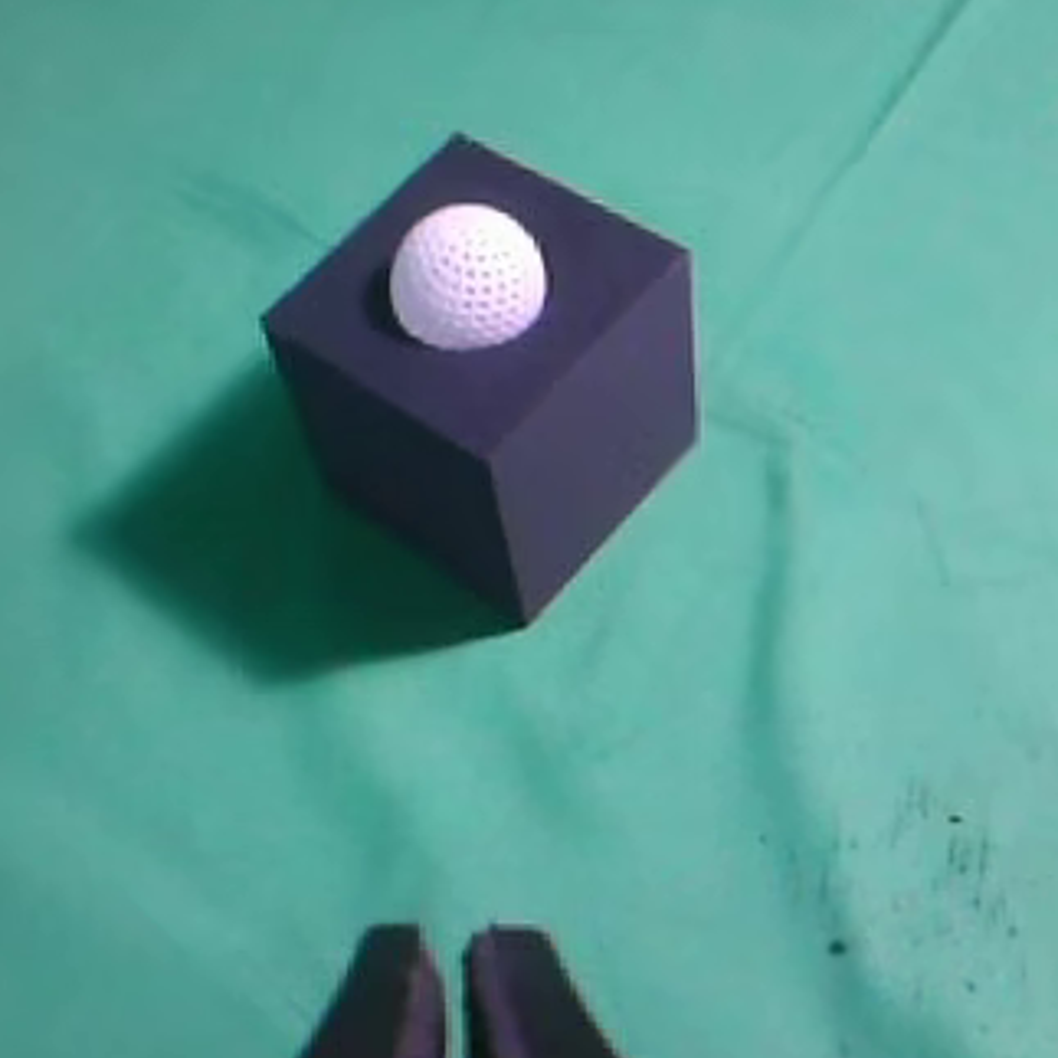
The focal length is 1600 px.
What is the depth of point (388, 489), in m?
0.449
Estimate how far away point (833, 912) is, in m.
0.396
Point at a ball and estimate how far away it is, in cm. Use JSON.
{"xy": [470, 280], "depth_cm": 40.3}
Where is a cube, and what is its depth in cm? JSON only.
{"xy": [532, 424], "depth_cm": 39.5}
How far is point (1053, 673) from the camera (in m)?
0.421
